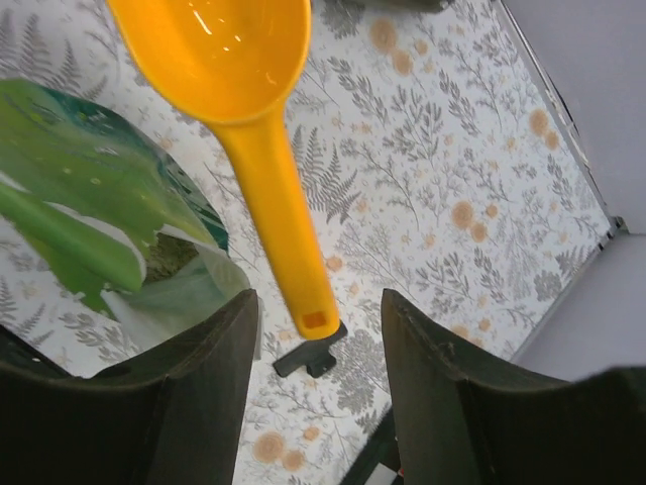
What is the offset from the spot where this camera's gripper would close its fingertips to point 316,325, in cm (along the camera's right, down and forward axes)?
(-0.2, 1.8, 3.8)

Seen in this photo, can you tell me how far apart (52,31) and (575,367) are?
2.569ft

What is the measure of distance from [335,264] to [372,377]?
0.17m

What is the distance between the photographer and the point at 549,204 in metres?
0.64

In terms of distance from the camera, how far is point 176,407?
6.7 centimetres

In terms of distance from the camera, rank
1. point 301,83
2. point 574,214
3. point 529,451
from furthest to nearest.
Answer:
1. point 574,214
2. point 301,83
3. point 529,451

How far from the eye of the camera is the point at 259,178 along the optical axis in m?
0.14

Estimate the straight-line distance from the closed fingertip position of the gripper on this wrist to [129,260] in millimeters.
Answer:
75

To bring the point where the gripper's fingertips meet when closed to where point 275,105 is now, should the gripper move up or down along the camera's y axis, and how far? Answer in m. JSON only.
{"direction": "up", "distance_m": 0.066}

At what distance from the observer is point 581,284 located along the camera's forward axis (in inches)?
27.17

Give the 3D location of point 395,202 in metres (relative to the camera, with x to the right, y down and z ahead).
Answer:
(0.095, -0.058, 0.524)

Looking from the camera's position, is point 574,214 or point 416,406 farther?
point 574,214

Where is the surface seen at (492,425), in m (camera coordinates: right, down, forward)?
(0.023, 0.024, 0.053)

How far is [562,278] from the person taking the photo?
2.178ft

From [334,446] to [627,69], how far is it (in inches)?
25.38

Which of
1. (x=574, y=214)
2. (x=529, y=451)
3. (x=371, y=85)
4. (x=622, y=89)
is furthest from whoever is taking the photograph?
(x=574, y=214)

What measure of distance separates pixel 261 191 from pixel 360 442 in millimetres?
492

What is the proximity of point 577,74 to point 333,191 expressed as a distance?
42.7cm

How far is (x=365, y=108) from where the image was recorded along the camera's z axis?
49.5cm

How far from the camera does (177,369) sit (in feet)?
0.25

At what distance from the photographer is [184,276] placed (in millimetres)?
335

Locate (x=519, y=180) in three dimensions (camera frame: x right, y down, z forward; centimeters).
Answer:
(30.1, -10.2, 60.5)

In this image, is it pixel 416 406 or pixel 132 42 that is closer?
pixel 416 406

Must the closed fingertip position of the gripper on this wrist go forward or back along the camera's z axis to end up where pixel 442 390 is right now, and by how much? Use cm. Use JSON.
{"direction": "back", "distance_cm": 7.5}

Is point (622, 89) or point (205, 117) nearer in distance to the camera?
point (205, 117)

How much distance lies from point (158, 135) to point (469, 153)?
16.15 inches

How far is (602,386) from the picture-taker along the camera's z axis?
3.7 centimetres
